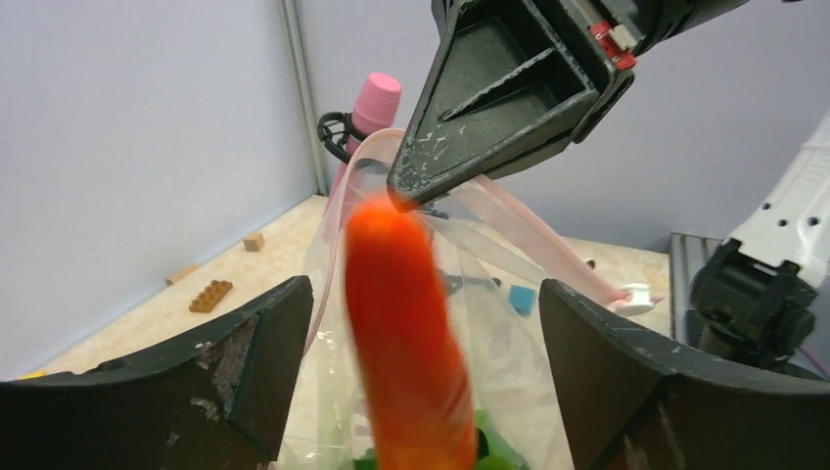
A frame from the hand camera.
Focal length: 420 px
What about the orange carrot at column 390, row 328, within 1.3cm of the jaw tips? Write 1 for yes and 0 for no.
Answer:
0
